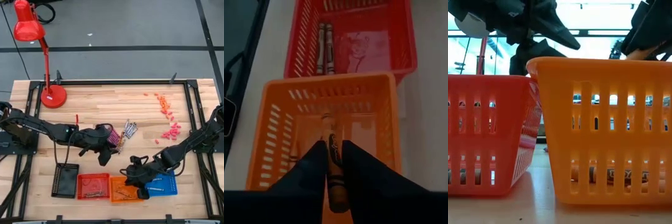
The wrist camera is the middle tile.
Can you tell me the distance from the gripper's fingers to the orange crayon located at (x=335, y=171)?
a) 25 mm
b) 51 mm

a

